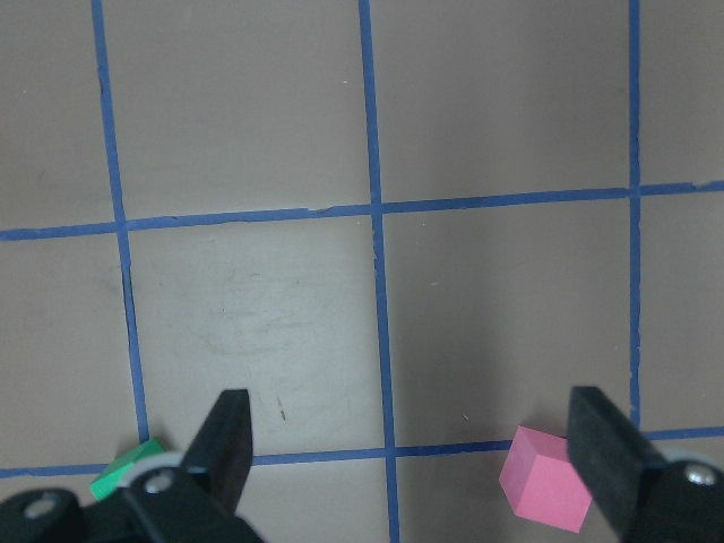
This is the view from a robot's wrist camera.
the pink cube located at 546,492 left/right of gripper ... right
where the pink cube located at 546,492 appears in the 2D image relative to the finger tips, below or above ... below
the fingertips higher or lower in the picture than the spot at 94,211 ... lower
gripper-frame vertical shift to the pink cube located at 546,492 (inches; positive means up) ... -8.3
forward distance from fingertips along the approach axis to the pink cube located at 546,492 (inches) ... 10.3
